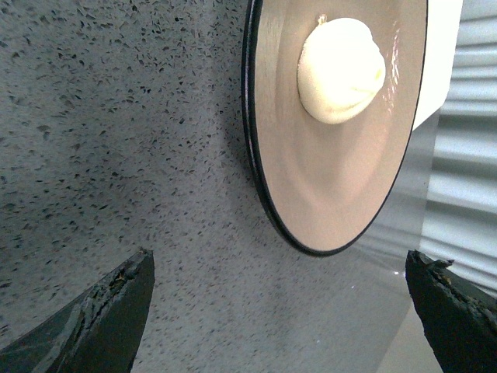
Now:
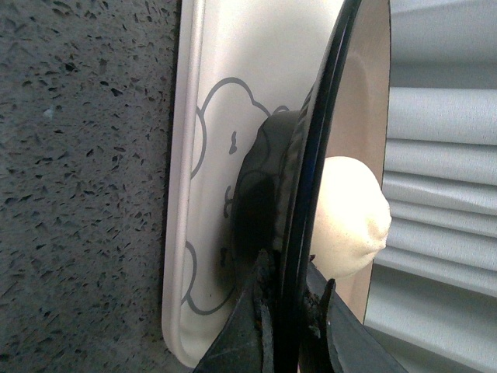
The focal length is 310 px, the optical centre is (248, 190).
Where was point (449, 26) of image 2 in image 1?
out of view
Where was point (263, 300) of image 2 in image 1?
on the gripper
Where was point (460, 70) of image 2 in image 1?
out of view
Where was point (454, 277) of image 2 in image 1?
out of view
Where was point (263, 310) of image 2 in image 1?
on the gripper
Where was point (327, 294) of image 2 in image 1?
on the gripper
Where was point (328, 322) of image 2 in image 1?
on the gripper
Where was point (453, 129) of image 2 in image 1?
out of view
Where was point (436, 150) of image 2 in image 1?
out of view
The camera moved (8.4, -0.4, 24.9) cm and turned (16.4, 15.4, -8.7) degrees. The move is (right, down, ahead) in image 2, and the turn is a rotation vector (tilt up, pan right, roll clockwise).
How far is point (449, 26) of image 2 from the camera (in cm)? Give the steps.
Same point in image 1: out of view, so can't triangulate
Estimated depth ≈ 31.5 cm
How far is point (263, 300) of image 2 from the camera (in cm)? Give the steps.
Same point in image 1: it moves with the camera, so can't triangulate
Estimated depth ≈ 7.3 cm
